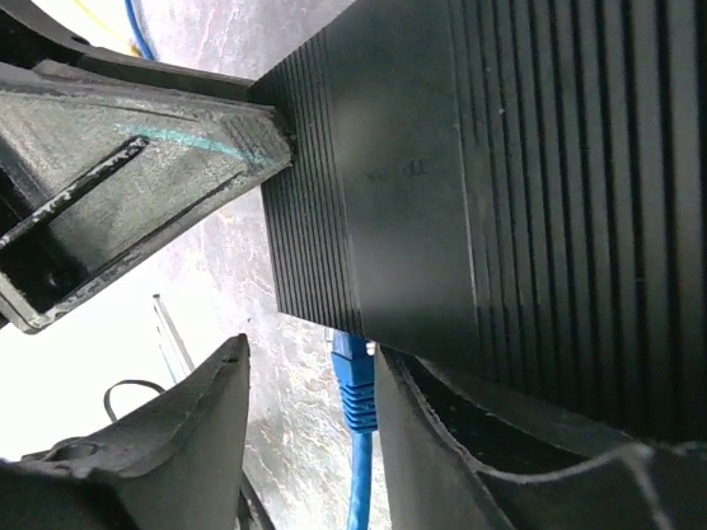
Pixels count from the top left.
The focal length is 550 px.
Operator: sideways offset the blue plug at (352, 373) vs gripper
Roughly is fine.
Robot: It's 1 cm to the right.
